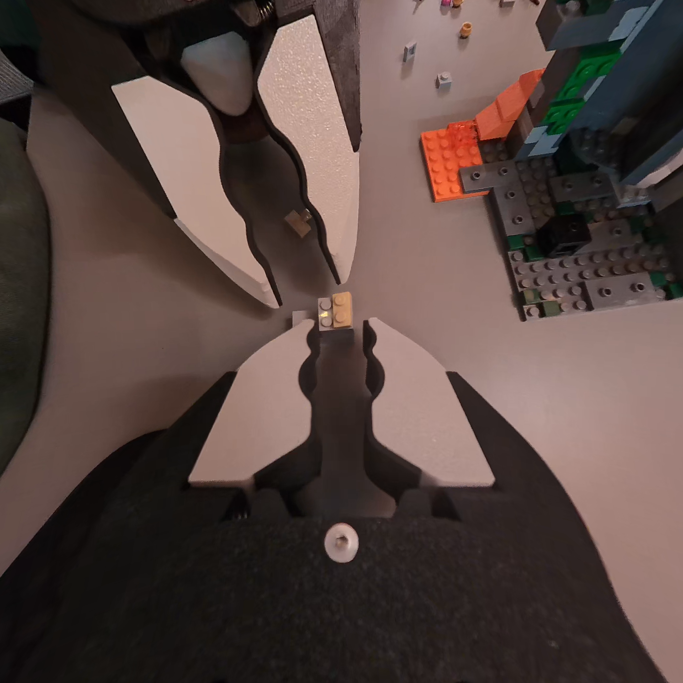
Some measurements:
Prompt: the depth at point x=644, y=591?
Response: Approx. 5.0 in

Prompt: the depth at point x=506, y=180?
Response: Approx. 6.5 in

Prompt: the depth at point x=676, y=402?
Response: Approx. 5.6 in

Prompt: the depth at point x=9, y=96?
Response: Approx. 10.5 in

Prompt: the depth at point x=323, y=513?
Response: Approx. 5.6 in

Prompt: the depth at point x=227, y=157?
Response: Approx. 7.5 in

